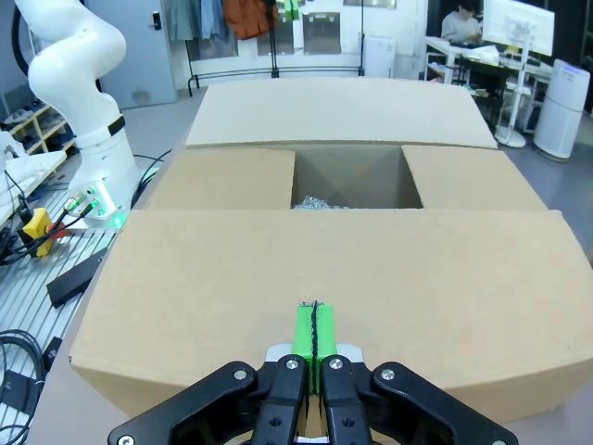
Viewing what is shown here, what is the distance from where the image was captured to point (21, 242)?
1.917ft

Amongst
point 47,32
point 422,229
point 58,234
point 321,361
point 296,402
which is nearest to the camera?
point 296,402

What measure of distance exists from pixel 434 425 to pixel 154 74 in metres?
4.01

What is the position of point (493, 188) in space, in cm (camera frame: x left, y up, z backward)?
(-17.4, 3.7, -26.0)

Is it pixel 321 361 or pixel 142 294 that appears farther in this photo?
pixel 142 294

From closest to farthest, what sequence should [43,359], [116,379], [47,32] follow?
[116,379] → [43,359] → [47,32]

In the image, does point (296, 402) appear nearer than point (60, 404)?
Yes

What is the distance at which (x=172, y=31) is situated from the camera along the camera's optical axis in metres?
3.14

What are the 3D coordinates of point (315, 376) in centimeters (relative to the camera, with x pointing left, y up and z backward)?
(-0.6, -5.1, -11.0)

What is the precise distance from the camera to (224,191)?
0.27 m

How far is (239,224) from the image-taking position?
0.22 m

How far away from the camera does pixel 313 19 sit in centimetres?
330.6

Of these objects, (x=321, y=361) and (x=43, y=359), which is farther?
(x=43, y=359)

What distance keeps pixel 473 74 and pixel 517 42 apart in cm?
55.2

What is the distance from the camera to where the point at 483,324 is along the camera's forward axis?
157 millimetres

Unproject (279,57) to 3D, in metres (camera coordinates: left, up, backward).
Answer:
(0.211, 2.036, -3.583)

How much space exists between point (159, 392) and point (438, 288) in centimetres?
16.4

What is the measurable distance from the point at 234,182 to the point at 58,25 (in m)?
0.56

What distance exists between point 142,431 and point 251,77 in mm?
4155

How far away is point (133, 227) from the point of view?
218 millimetres

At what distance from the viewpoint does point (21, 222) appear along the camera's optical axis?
555 mm

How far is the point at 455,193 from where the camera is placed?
0.26 meters

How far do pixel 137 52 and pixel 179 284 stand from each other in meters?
3.90
